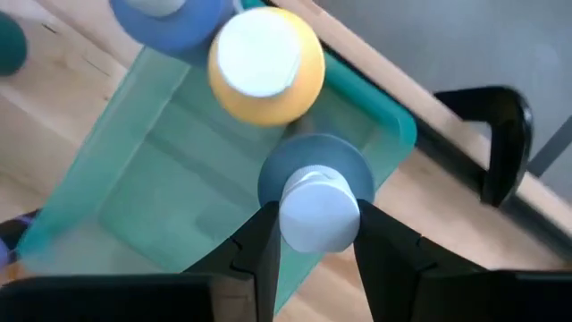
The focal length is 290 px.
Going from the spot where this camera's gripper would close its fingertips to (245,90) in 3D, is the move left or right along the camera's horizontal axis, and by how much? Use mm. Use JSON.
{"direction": "left", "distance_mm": 25}

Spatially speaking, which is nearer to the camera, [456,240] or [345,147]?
[345,147]

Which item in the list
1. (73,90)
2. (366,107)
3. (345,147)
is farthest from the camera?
(73,90)

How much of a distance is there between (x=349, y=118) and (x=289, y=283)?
16.8 cm

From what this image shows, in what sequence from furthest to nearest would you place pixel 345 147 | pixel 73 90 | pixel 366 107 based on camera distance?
pixel 73 90 > pixel 366 107 > pixel 345 147

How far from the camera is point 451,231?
26.9 centimetres

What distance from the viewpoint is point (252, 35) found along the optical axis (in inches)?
3.65

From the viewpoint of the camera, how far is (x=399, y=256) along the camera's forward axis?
0.215 ft

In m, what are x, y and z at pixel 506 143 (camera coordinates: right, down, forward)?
(0.169, -0.013, 0.225)

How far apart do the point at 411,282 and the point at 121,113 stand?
27.4cm

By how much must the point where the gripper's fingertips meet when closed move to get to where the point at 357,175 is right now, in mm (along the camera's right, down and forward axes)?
(15, -13, 4)

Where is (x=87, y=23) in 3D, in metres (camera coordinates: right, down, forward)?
(-0.178, -0.119, 0.248)

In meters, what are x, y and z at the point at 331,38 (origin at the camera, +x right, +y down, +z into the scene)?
(0.033, -0.101, 0.240)

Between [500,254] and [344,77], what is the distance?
22.9cm

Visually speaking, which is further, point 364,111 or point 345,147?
point 364,111

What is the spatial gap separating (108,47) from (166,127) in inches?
3.32

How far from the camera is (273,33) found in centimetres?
9.1

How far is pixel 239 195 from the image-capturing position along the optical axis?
0.268 m

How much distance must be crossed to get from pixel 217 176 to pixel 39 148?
0.551ft

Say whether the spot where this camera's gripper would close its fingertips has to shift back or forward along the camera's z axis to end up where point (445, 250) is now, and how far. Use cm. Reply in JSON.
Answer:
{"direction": "back", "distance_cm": 4.3}

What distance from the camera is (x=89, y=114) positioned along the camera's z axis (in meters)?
0.259

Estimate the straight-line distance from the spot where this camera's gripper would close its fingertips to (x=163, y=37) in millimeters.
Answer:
92

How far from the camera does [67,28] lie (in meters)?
0.249

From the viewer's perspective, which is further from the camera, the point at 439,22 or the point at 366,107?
the point at 439,22

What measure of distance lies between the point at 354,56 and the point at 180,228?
8.71 inches

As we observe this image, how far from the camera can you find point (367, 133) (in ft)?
0.838

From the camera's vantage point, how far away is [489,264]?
0.895 feet
